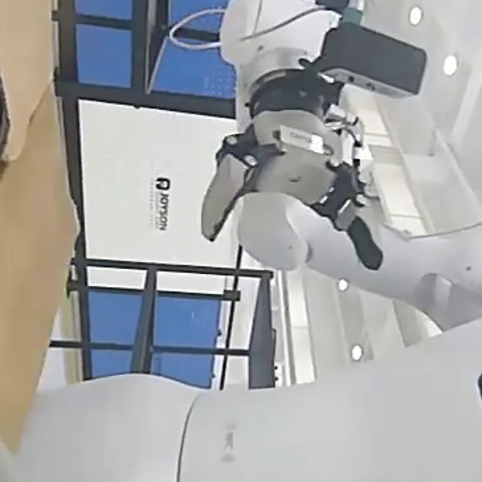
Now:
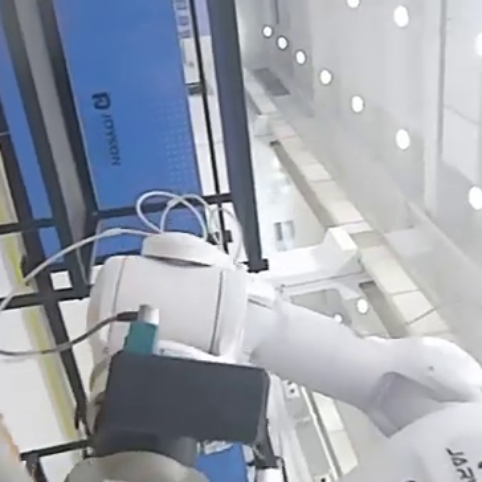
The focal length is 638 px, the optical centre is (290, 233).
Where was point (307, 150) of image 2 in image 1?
hidden
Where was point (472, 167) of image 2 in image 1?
out of view
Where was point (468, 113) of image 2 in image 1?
out of view
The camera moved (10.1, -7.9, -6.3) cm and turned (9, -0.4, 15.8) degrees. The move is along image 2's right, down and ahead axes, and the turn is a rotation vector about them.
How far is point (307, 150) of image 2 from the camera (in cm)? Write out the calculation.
In image 1: hidden, so can't triangulate
Estimated depth ≈ 776.8 cm
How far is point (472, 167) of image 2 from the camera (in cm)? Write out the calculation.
In image 1: out of view, so can't triangulate
Estimated depth ≈ 630.4 cm
